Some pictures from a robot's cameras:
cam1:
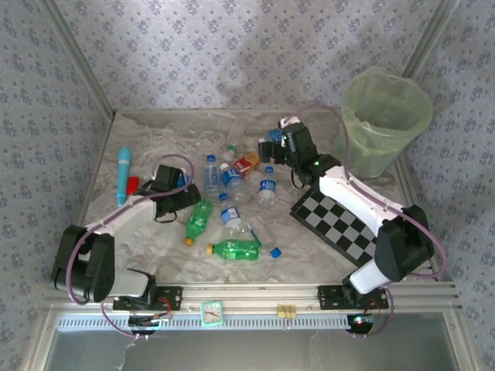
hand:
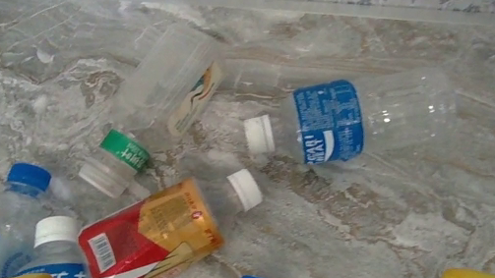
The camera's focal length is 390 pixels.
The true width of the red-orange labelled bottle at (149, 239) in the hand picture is 6 centimeters.
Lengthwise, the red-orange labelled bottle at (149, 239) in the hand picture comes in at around 13 centimeters.
